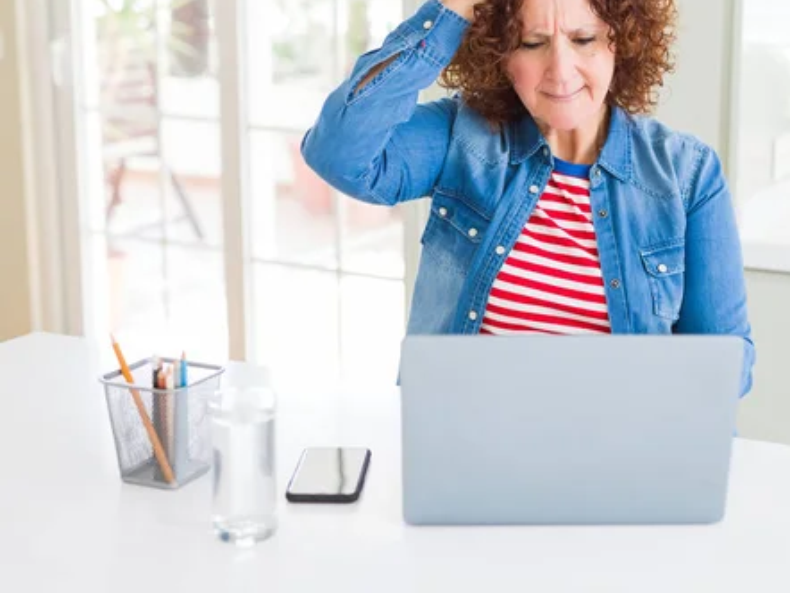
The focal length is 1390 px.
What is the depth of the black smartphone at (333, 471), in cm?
160.1
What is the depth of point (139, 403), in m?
1.587
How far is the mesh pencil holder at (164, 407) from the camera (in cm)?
160.1
